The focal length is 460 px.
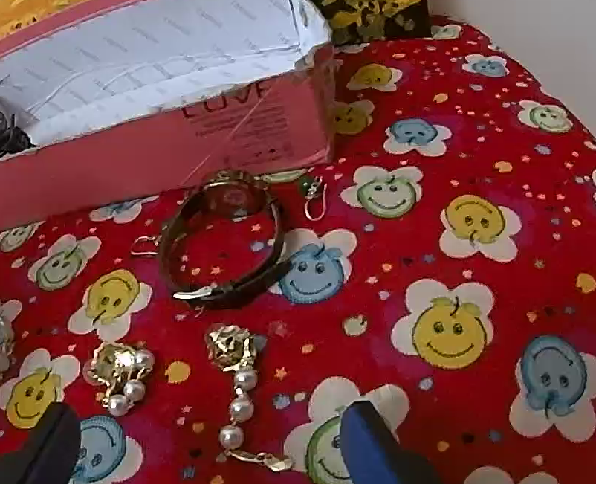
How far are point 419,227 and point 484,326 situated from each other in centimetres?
5.3

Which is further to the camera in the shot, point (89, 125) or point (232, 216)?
point (89, 125)

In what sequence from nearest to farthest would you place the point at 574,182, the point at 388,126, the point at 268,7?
the point at 574,182, the point at 388,126, the point at 268,7

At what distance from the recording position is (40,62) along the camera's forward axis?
12.52 inches

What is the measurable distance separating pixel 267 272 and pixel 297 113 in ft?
0.257

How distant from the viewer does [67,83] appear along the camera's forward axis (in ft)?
1.109

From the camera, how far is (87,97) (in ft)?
1.147

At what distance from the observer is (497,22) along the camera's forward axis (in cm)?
37.9

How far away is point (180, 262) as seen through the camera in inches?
7.62

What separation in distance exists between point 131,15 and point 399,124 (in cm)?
21.7

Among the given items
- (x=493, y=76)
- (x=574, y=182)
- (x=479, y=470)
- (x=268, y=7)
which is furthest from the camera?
(x=268, y=7)

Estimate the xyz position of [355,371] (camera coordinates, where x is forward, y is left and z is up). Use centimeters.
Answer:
(14.6, -2.0, -4.2)

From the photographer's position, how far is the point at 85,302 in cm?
18.6

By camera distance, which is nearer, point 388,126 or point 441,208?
point 441,208

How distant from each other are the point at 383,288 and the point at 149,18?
27.4 cm

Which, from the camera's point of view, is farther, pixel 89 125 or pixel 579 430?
pixel 89 125

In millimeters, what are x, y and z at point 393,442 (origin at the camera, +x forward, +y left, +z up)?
(92, -23, -43)

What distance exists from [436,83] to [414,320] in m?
0.180

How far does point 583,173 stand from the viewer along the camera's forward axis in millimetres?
194

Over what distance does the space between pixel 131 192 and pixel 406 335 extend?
0.514 feet

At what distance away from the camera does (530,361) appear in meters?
0.135

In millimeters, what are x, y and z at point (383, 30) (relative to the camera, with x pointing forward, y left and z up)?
(337, -74, 170)

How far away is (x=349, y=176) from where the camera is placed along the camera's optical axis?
21.4 cm
